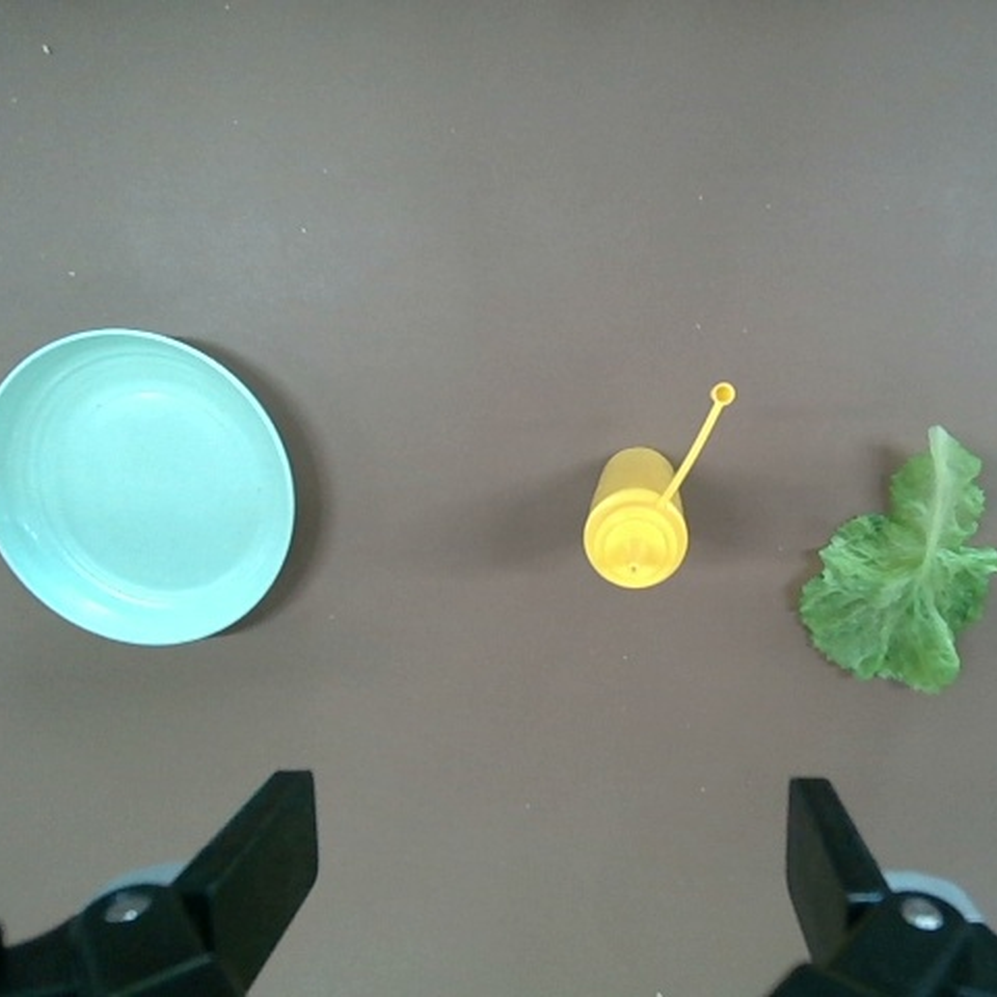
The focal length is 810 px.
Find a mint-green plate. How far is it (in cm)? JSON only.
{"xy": [133, 472], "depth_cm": 51.0}
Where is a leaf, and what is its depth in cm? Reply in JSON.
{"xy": [890, 603], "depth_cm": 50.0}
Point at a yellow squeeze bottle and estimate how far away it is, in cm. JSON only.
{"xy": [636, 539], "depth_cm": 35.7}
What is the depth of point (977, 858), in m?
0.556
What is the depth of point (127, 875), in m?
0.580
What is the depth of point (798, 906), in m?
0.138
